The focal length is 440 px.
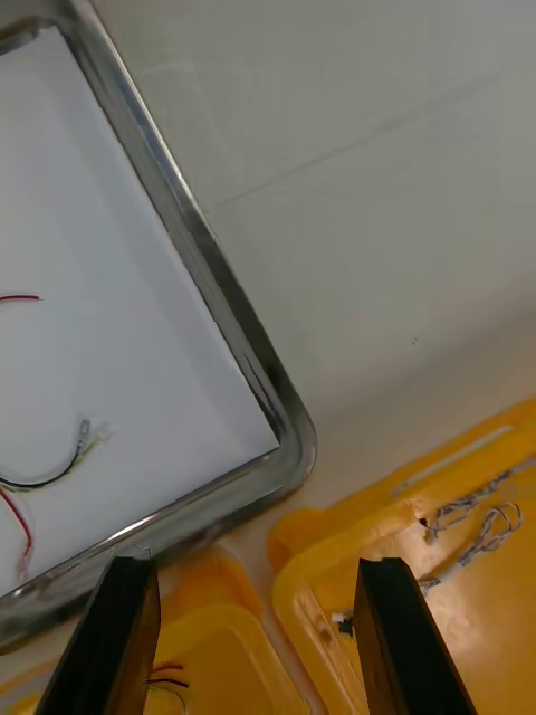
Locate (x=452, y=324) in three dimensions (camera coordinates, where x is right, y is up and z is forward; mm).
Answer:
(138, 23, 311)

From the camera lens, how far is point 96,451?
0.286m

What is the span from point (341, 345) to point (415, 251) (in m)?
0.084

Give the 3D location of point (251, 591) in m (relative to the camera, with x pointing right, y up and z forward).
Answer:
(-0.004, -0.159, 0.298)

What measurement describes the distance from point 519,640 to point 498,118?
0.381 m

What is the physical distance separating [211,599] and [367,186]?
277 mm

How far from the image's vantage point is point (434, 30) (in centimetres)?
29.7

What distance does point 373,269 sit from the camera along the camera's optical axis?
0.992 feet

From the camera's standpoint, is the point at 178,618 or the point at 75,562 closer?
the point at 178,618

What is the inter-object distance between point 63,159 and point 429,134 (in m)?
0.243

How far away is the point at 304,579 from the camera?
9.41 inches

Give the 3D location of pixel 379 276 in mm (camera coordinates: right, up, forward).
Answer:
(83, 56, 303)

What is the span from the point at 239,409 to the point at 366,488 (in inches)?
4.25

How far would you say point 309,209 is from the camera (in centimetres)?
29.5

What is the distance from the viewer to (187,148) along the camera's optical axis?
284 millimetres

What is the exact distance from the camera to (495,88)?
0.997ft

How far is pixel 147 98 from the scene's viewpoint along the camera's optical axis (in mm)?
280

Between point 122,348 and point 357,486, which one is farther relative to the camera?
point 357,486

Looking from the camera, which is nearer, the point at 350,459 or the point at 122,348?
the point at 122,348

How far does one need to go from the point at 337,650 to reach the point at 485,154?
0.361 m

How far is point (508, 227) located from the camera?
311 millimetres
